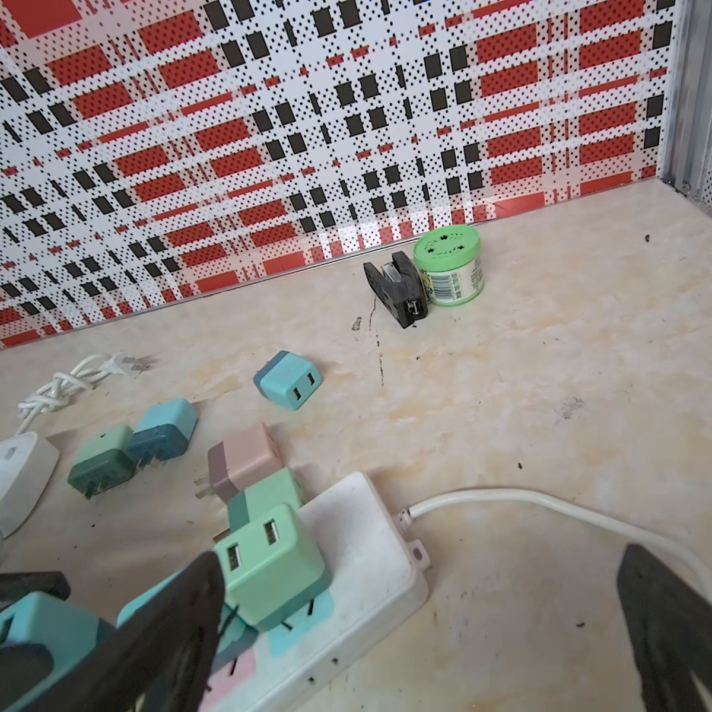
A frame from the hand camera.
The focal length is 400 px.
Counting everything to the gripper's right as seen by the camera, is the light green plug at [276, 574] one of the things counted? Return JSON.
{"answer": "no"}
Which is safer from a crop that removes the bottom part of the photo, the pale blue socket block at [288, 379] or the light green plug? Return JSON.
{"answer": "the pale blue socket block"}
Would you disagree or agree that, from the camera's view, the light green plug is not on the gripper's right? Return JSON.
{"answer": "agree"}
